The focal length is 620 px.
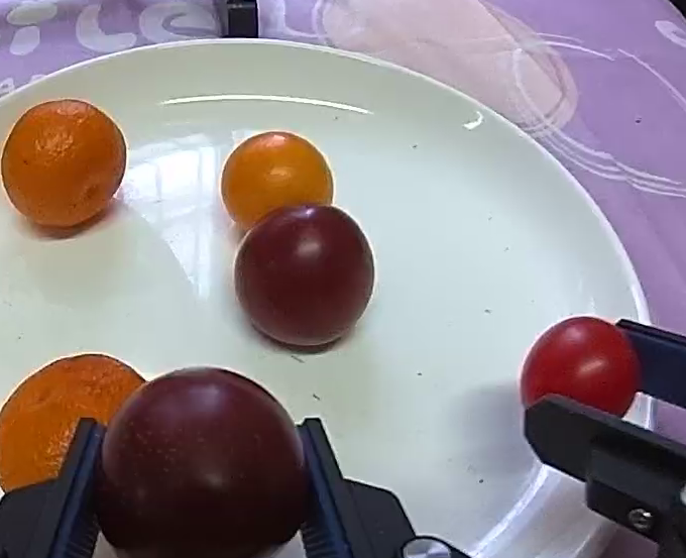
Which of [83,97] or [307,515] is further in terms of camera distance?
[83,97]

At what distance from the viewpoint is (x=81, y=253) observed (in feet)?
0.659

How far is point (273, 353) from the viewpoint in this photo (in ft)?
0.617

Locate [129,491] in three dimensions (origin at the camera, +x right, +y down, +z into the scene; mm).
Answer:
(-32, 33, 88)

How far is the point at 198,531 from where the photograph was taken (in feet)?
0.284

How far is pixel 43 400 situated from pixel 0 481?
0.022m

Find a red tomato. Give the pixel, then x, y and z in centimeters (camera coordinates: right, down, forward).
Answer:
[580,367], at (5.7, 2.0, 13.8)

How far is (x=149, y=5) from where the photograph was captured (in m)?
0.332

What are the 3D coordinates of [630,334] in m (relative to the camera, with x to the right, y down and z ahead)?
(0.075, 0.014, 0.148)

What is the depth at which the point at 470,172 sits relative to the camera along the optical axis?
9.92 inches

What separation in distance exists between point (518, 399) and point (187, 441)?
12.9 cm

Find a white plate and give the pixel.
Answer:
(459,267)

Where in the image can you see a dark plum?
[305, 275]

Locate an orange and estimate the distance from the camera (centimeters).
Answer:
(54, 411), 12.4 centimeters

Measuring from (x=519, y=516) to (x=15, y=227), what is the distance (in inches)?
7.55

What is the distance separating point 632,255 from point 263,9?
0.820 ft

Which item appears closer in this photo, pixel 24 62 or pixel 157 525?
pixel 157 525

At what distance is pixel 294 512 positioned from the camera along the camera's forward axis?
97mm

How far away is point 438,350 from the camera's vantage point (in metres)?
0.199

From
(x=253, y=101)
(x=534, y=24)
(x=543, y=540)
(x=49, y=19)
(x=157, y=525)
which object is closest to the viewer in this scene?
(x=157, y=525)

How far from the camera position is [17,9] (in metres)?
0.313
